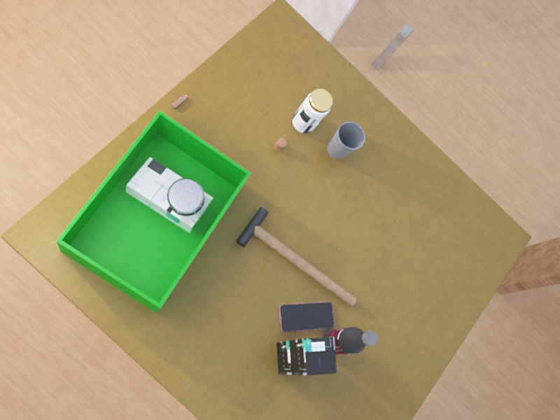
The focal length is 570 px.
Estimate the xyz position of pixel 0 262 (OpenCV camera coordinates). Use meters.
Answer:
(-1.034, 0.195, 2.096)

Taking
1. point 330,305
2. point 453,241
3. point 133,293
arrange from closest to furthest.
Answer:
point 133,293
point 330,305
point 453,241

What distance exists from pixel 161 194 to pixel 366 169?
0.58 meters

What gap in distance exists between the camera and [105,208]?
135.3 cm

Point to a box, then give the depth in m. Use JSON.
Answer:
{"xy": [156, 190], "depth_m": 1.337}

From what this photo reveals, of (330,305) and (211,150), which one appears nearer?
(211,150)

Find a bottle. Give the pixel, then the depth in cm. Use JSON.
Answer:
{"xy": [351, 339], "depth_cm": 126.9}

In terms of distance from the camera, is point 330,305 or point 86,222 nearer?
point 86,222

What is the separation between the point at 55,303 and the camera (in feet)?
6.93

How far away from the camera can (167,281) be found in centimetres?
135.1

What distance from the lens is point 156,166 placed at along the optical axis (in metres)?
1.36

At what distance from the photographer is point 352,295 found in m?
1.46

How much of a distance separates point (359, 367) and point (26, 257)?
0.84 m

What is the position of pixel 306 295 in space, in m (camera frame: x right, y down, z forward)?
(0.069, 0.217, 1.443)

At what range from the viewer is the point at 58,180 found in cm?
223.2

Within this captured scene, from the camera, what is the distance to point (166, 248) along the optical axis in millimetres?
1370

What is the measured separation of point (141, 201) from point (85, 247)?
0.542ft

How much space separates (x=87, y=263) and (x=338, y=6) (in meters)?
1.74

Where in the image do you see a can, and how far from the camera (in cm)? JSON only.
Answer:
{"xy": [185, 197], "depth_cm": 130.4}

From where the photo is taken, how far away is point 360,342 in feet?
4.07
